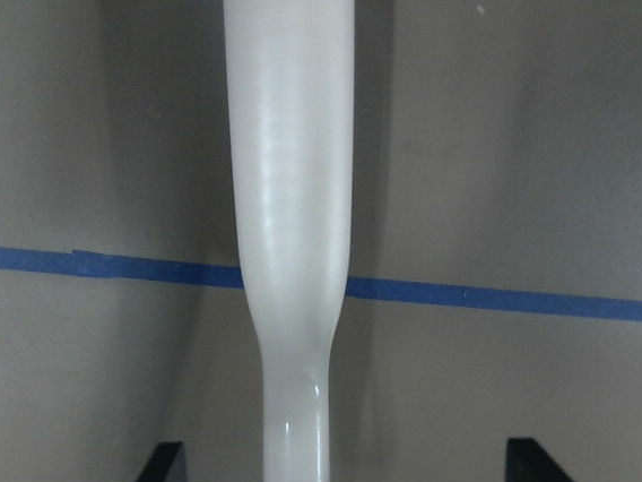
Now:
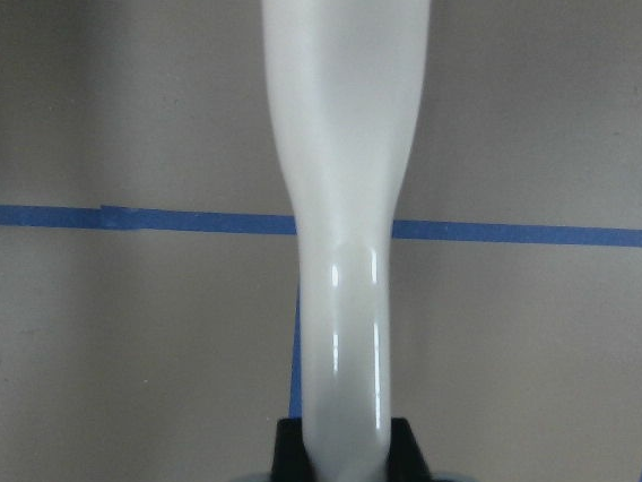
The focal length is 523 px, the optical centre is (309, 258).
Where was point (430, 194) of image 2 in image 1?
[449, 254]
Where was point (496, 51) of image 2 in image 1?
[536, 93]
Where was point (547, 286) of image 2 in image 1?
[588, 368]
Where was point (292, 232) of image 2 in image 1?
hidden
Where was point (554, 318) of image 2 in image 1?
[595, 405]
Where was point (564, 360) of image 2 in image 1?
[605, 454]
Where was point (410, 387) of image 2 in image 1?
[418, 471]
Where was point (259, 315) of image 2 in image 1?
[245, 379]
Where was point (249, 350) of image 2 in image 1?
[232, 416]
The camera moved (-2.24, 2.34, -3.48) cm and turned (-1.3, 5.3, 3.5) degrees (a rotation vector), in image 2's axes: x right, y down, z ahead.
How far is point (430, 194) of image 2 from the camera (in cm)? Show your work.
Match in image 1: (449, 254)
Lens distortion: small
Corrected for the turn = (449, 254) rotated by (1.3, -5.3, -3.5) degrees = (398, 235)
Disparity in y = 235 − 194 = 41 px
Pixels from centre = 235 − 258 = -23 px
Depth = (focal length × move down − pixels from centre × move ahead) / disparity = (523 × 2.34 − (-23) × (-3.48)) / 41 = (1223.82 − 80.04) / 41 = 1143.78 / 41 = 27.9 cm
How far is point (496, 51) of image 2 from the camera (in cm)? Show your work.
Match in image 1: (536, 93)
Lens distortion: small
Corrected for the turn = (536, 93) rotated by (1.3, -5.3, -3.5) degrees = (472, 74)
Disparity in x = 472 − 496 = -24 px
Pixels from centre = 472 − 309 = 163 px
Depth = (focal length × move right − pixels from centre × move ahead) / disparity = (523 × (-2.24) − 163 × (-3.48)) / (-24) = (-1171.52 − (-567.24)) / (-24) = -604.28 / (-24) = 25.2 cm
